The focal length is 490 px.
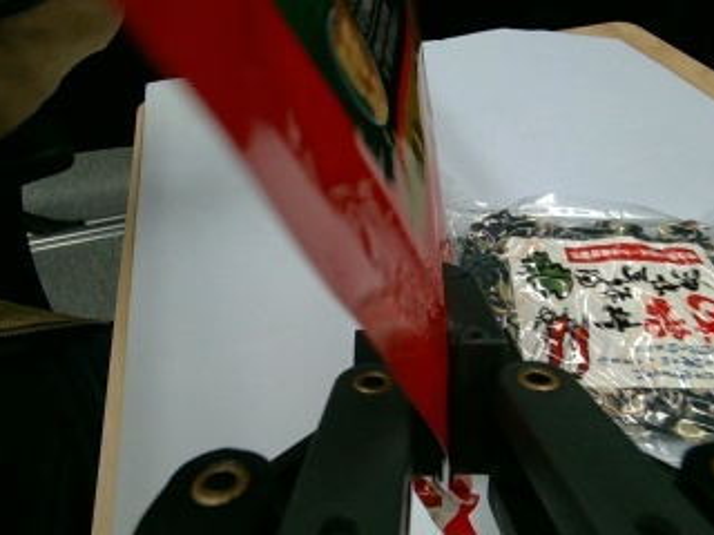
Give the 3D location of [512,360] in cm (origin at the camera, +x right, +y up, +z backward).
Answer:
(2.6, -1.5, -8.0)

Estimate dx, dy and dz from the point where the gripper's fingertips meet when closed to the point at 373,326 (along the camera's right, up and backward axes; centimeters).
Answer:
(-1.3, -0.1, 4.6)

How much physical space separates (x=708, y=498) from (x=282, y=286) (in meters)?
0.27

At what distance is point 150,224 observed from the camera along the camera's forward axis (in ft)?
1.17

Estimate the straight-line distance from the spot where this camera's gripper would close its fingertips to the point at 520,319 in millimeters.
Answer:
163

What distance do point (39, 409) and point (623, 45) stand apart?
0.62 metres

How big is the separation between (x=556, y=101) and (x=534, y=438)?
0.44m

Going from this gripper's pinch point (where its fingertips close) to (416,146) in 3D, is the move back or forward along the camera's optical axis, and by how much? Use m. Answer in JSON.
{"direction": "back", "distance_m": 0.031}

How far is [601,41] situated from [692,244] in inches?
13.13

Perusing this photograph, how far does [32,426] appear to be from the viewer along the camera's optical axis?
12.16 inches

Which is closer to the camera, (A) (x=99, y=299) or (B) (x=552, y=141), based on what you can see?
(B) (x=552, y=141)

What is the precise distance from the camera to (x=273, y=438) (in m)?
0.24

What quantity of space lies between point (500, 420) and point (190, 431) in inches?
8.39

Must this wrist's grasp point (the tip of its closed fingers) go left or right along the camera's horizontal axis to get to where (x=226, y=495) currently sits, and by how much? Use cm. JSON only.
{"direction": "left", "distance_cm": 2.9}

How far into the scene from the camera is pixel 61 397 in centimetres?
34.6

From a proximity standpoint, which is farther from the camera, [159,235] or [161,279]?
[159,235]

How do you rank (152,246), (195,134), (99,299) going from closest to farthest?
(152,246), (195,134), (99,299)

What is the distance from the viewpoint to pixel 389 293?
0.07 metres

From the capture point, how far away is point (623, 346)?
23.8 centimetres

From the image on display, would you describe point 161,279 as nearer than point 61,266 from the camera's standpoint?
Yes

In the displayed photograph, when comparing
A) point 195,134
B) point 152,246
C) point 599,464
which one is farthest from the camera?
point 195,134

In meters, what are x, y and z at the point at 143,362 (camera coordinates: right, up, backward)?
(-0.119, -0.053, -0.277)

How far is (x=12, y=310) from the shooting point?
374 millimetres

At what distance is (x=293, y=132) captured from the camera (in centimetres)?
5.3

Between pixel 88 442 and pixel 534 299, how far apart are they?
28.7 centimetres

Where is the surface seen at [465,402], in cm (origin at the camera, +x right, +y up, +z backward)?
(1.7, -2.2, -7.7)

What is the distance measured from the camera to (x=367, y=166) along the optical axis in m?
0.07
